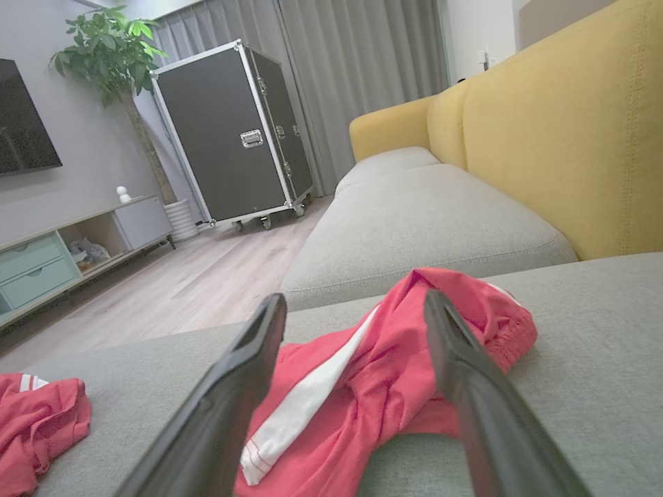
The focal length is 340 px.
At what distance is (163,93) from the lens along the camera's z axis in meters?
2.546

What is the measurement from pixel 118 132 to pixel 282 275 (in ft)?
8.125

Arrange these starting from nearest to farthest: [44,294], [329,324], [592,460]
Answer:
1. [592,460]
2. [329,324]
3. [44,294]

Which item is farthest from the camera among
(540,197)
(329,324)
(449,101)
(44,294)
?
(44,294)

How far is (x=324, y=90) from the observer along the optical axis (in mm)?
3415

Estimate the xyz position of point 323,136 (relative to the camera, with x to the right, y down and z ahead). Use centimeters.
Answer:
(-7.7, -112.9, 355.3)

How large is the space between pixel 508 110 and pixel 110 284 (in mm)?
2655

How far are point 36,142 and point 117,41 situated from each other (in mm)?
1084

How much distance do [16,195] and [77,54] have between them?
1.279m

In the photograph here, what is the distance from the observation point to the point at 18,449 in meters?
0.269

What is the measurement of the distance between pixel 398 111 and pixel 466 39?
0.624m

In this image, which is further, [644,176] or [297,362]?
[644,176]

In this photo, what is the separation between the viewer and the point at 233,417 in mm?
68

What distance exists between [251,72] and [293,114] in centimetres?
88.7

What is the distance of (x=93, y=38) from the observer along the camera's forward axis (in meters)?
2.744

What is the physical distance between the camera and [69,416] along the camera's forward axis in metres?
0.314

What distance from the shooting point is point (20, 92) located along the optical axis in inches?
91.29

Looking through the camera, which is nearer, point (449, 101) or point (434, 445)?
point (434, 445)

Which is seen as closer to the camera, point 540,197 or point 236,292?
point 540,197

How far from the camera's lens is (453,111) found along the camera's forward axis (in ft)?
5.073

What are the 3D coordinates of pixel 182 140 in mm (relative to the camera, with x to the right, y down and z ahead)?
(-1101, -797, 2645)

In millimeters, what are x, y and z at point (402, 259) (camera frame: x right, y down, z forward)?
(127, 20, 607)

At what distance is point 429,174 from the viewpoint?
4.100 feet
